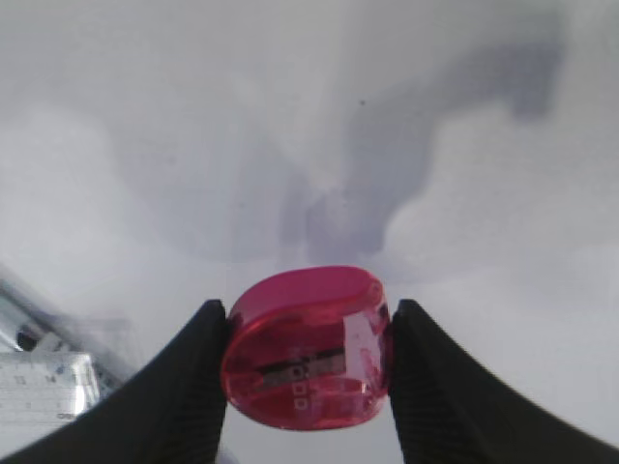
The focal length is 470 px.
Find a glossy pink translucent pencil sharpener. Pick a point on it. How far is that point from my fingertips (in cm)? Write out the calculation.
Where the fingertips would meet: pixel (306, 313), depth ≈ 12.1 cm
Glossy pink translucent pencil sharpener: pixel (306, 364), depth ≈ 10.9 cm
Ahead = object depth − fingertip depth = 10.9 − 12.1 = -1.2 cm
Right of the fingertips ≈ 0.0 cm
Down from the fingertips ≈ 0.9 cm
Distance = √(ahead² + right² + down²) = √((-1.2)² + 0.0² + 0.9²) = 1.5 cm
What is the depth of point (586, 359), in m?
0.165
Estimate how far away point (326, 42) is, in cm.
12.3
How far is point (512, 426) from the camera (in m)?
0.067
